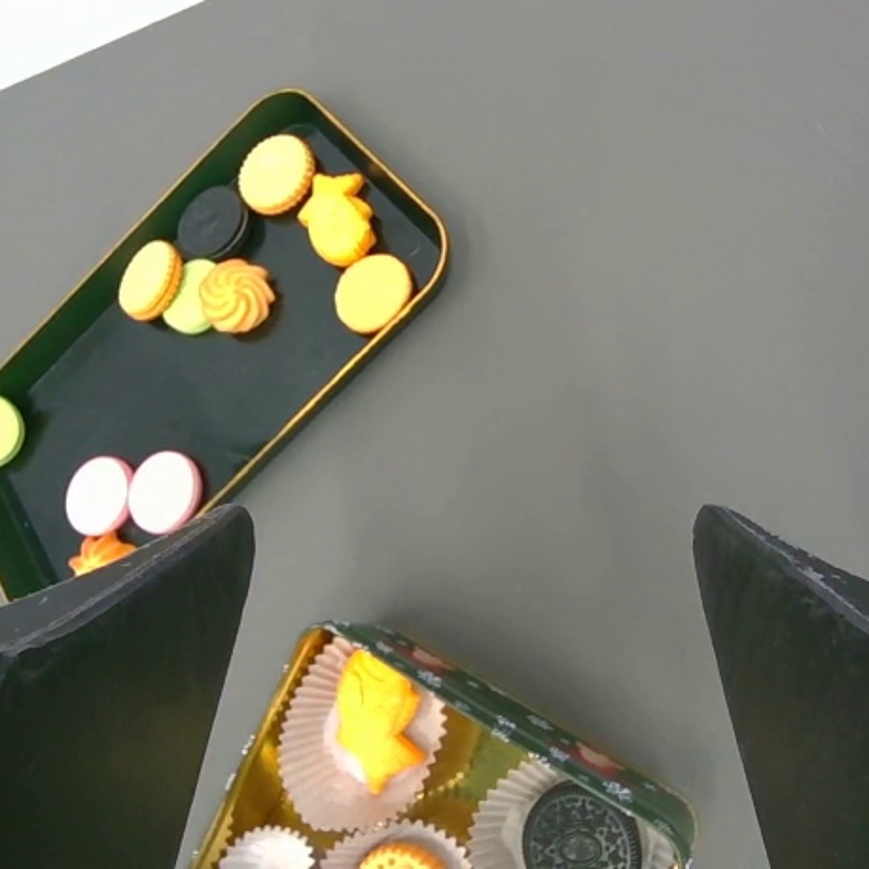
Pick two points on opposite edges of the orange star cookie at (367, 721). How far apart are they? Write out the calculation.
Physical span ≈ 3.6 cm
Edge pixels: (336, 724), (416, 718)
Apparent span = sqrt((416 - 336)^2 + (724 - 718)^2) = 80 px
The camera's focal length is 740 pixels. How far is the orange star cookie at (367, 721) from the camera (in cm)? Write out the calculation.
Depth = focal length * physical span / apparent span = 740 * 3.6 / 80 = 33.3 cm
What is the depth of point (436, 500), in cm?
35.9
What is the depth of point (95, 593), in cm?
9.6
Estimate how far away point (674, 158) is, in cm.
36.4
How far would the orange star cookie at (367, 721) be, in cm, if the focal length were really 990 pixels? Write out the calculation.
Depth = focal length * physical span / apparent span = 990 * 3.6 / 80 = 44.5 cm
